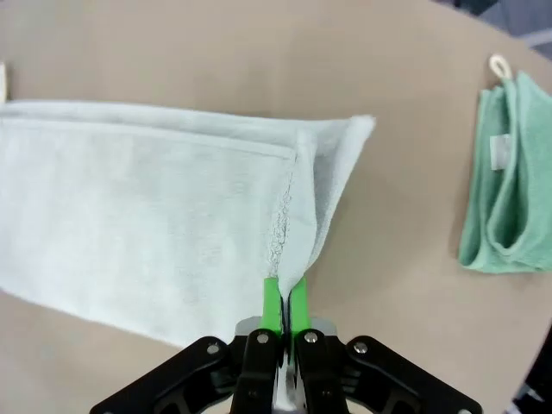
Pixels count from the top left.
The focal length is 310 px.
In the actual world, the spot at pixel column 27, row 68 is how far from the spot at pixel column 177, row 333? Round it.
approximately 26 cm
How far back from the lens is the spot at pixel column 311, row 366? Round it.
approximately 9 cm
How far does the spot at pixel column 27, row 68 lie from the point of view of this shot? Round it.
approximately 19 cm
